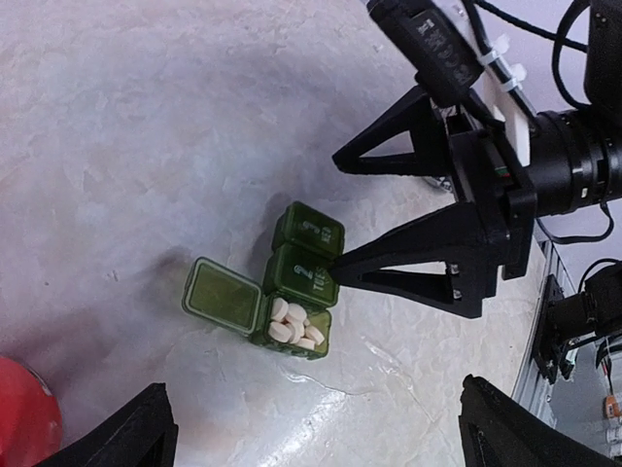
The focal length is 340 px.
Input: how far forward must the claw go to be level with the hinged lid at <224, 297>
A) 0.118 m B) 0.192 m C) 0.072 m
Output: C
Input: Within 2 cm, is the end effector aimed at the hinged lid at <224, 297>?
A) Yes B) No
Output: B
